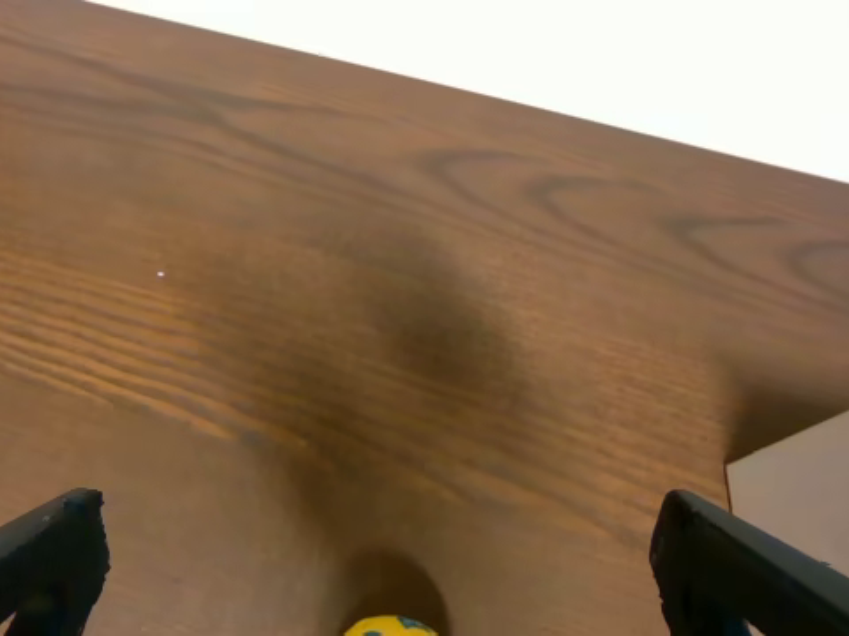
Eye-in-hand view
Operator: Should the TCP slide left or right to align with the container at column 846, row 486?
Robot: right
Operator: how much further forward from fingertips to the container at column 846, row 486
Answer in millimetres.
Robot: 136
